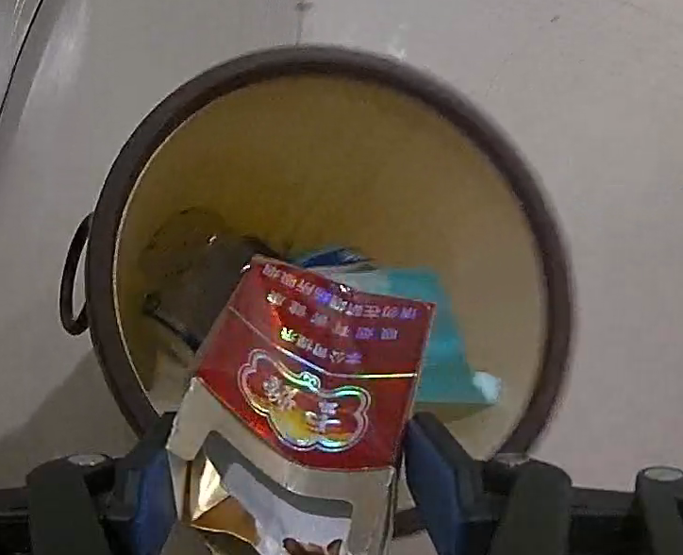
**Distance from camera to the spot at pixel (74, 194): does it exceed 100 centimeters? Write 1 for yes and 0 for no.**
0

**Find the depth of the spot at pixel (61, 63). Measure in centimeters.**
Maybe 56.8 centimeters.

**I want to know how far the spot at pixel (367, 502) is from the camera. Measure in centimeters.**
Maybe 12.5 centimeters.

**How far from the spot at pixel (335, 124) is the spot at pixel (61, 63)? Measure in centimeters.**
The distance is about 32.2 centimeters.

